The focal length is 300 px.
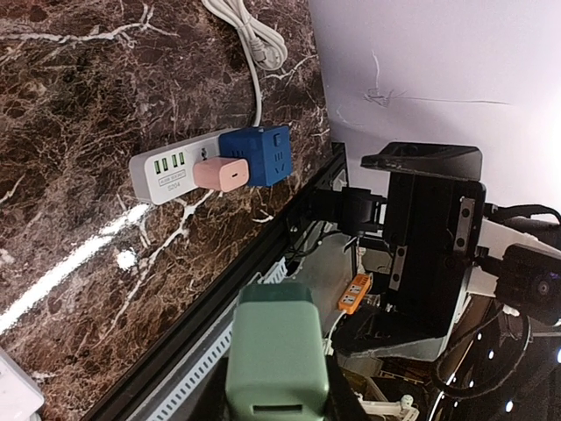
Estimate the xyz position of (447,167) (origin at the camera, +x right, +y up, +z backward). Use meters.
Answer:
(0.093, 0.024, -0.141)

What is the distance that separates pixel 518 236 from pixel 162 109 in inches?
13.43

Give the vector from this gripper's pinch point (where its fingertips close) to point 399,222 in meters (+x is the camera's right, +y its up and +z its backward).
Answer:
(0.085, 0.047, -0.105)

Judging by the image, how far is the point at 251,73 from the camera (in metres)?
0.403

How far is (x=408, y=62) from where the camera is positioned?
535mm

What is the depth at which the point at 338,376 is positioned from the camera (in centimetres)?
7.8

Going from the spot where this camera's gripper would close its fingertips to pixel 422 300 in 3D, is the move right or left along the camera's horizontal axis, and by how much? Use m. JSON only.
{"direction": "right", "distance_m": 0.102}

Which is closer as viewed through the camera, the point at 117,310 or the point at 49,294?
the point at 49,294

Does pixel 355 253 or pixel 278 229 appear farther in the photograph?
pixel 355 253

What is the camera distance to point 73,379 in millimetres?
233

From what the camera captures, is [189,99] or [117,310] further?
[189,99]

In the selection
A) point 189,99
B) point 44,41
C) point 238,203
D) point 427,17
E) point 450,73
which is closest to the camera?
point 44,41

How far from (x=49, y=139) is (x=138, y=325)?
221mm

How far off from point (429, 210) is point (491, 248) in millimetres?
52

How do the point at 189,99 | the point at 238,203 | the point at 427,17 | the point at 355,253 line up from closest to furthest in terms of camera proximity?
the point at 189,99 → the point at 238,203 → the point at 427,17 → the point at 355,253

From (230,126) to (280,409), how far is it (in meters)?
0.367

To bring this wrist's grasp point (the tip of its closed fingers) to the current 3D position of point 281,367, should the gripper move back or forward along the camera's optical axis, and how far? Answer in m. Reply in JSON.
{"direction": "back", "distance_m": 0.024}

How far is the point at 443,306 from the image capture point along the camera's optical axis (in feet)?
0.559

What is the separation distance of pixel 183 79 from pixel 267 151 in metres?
0.131

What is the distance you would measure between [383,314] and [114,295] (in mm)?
258

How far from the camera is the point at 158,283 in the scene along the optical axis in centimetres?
32.7

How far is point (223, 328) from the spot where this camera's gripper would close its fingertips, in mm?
368

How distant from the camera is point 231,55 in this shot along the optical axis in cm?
36.6

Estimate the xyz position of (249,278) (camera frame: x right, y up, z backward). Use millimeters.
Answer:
(-38, -107, -477)

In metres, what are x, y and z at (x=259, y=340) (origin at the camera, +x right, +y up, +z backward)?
(-0.004, -0.035, -0.076)

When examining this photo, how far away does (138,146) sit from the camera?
0.920 ft

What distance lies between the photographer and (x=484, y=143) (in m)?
0.535
